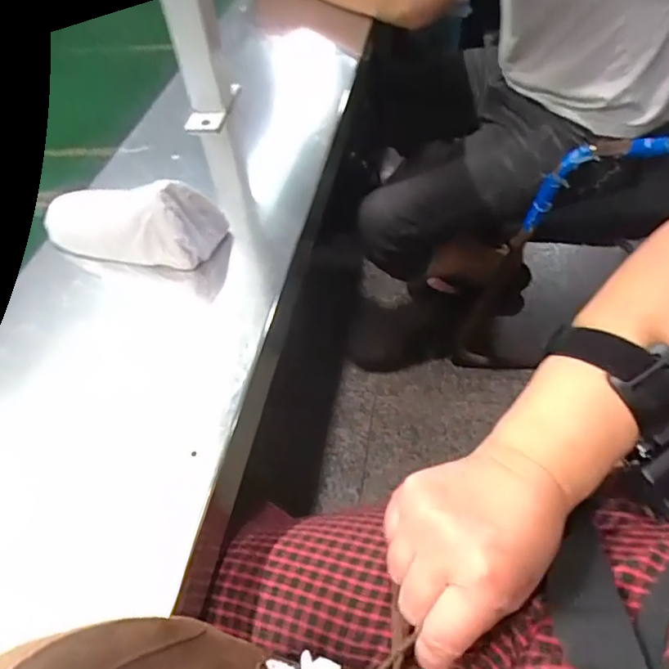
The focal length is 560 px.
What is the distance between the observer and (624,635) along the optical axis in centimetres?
22.8

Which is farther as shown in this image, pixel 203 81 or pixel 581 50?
pixel 581 50

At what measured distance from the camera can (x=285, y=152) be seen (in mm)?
1486

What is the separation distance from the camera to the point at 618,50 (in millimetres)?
793

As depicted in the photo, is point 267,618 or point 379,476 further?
point 379,476

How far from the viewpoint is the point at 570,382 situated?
0.299 metres

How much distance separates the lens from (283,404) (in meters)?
1.400

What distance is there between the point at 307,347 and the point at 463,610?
3.770 feet

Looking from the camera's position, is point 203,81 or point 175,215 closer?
point 175,215

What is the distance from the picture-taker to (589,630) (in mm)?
236

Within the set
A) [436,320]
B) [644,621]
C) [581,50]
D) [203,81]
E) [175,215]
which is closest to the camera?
[644,621]

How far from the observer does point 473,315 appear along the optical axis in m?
1.377

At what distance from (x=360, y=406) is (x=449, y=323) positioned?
0.341 metres

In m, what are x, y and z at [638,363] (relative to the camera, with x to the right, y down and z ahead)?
(0.155, 0.015, 0.286)

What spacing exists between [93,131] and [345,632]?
0.632 meters

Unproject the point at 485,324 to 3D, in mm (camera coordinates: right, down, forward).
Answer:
(377, -26, 1394)

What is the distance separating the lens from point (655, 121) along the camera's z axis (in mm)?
894

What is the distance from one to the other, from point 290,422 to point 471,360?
0.474 meters

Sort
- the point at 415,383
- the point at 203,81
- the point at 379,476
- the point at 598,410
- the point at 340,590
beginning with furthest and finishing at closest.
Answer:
1. the point at 415,383
2. the point at 379,476
3. the point at 203,81
4. the point at 340,590
5. the point at 598,410

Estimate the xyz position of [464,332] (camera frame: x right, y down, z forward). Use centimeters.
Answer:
(32.6, -0.5, 140.3)

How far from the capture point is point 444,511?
0.268 meters

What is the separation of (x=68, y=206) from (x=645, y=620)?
523 mm

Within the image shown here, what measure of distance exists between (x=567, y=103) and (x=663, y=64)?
148 millimetres
